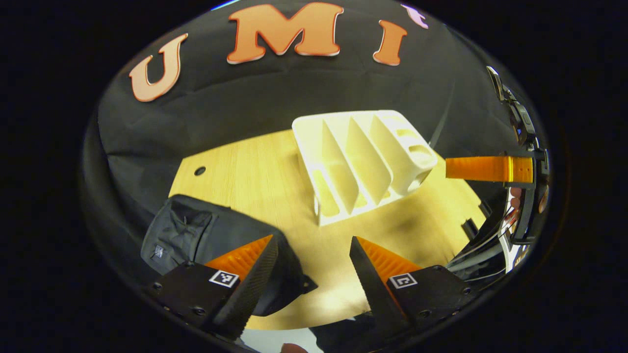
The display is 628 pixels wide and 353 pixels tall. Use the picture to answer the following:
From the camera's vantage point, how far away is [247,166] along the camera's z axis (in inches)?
20.47

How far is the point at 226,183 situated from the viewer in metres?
0.470

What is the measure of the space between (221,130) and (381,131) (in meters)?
0.604

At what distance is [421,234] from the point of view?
0.335 metres

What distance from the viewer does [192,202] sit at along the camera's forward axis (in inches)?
13.50

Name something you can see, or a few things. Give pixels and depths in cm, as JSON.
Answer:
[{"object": "black schoolbag", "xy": [206, 235], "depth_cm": 27.9}, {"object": "white slotted bookshelf", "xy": [363, 162], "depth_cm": 42.1}, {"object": "wooden table", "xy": [245, 166], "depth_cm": 52.0}]

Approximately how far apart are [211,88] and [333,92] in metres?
0.475

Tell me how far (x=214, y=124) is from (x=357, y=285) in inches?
30.05

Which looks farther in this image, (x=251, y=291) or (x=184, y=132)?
(x=184, y=132)

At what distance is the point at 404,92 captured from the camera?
58.6 centimetres

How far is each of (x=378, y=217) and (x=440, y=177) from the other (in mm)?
365

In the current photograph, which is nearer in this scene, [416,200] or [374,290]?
[374,290]

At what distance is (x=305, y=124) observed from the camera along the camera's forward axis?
0.402m

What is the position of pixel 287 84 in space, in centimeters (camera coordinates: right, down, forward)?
(-8.9, -39.5, 46.8)

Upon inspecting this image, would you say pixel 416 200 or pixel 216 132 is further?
pixel 216 132

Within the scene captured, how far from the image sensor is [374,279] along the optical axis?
73 mm

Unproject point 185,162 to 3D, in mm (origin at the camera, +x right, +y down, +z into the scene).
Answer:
(-594, -94, 557)

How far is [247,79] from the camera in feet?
1.322
